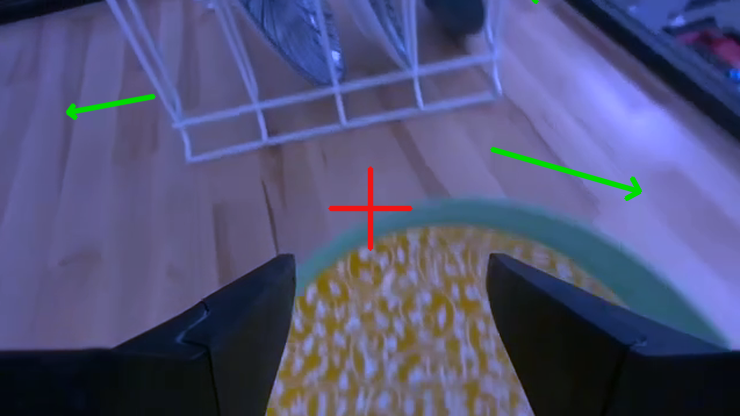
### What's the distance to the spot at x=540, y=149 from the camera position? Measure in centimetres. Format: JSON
{"result_cm": 29.7}

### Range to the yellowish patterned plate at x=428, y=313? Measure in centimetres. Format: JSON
{"result_cm": 22.9}

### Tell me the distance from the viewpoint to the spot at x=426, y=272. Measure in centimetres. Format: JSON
{"result_cm": 24.1}

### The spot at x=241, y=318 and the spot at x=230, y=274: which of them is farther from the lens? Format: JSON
{"result": "spot at x=230, y=274"}

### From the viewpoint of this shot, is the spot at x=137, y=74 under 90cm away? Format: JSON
{"result": true}

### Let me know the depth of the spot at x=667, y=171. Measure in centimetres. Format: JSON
{"result_cm": 27.7}

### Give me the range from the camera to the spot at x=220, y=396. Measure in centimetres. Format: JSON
{"result_cm": 6.1}

